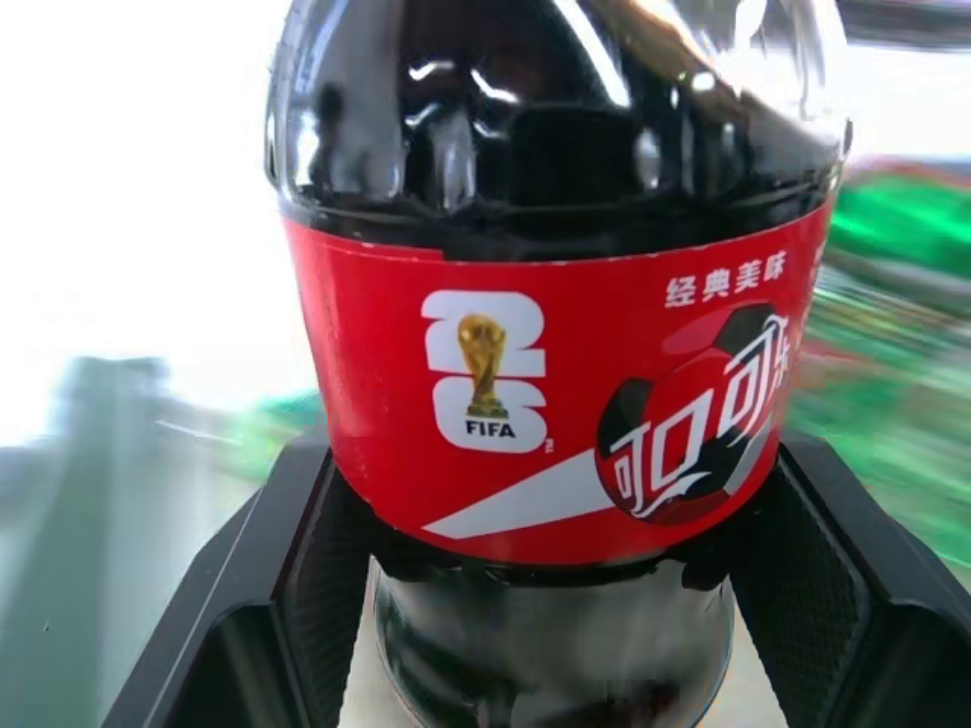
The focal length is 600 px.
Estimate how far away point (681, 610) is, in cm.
7.3
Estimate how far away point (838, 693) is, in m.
0.06
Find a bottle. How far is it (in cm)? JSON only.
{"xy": [578, 481], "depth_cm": 5.6}
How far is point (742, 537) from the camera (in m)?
0.08
